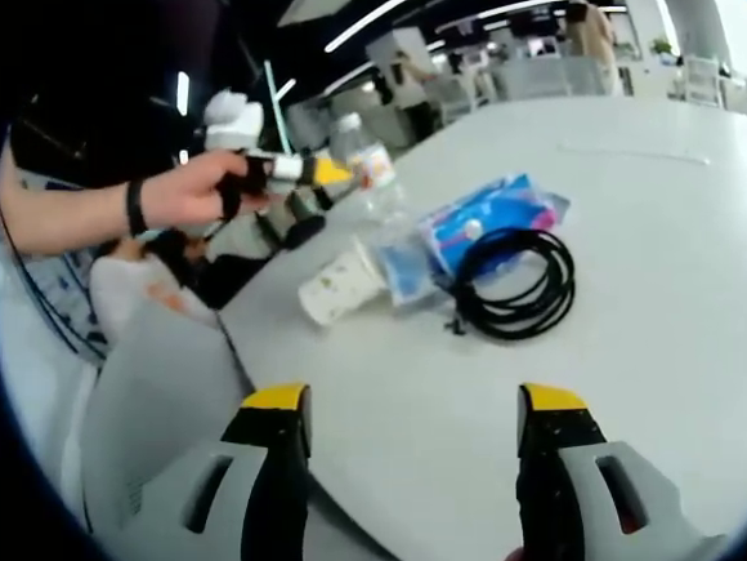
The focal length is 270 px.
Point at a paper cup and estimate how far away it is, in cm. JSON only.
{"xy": [341, 285], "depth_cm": 25.6}
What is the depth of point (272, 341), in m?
0.306
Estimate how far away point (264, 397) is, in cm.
8.9
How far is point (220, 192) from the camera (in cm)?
24.8
